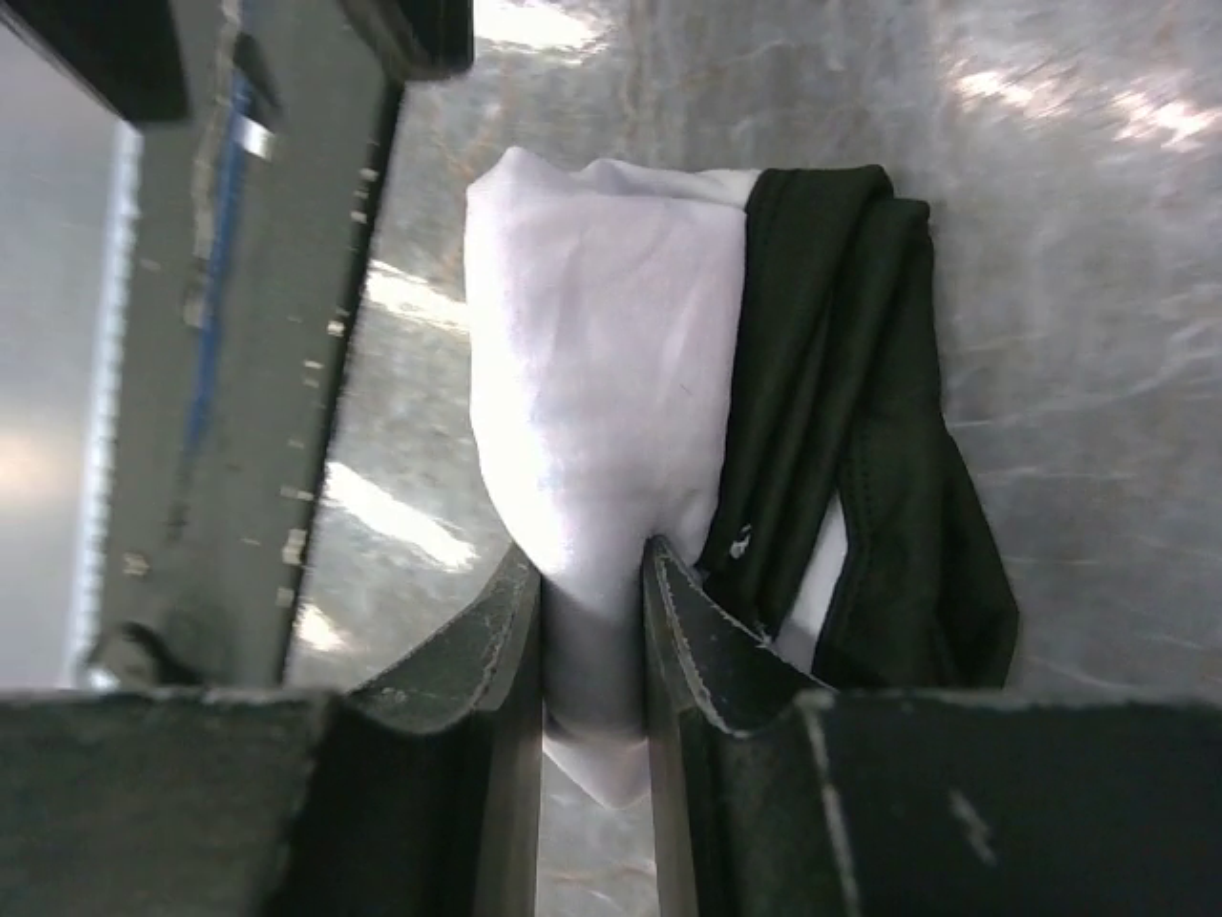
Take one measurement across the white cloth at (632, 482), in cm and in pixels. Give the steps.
True size ≈ 4.1 cm
Edges: (481, 464), (716, 493)
Size in pixels = sqrt((716 - 481)^2 + (493 - 464)^2) = 237 px
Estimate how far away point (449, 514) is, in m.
0.20
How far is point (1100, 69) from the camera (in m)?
0.12
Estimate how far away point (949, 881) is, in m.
0.03
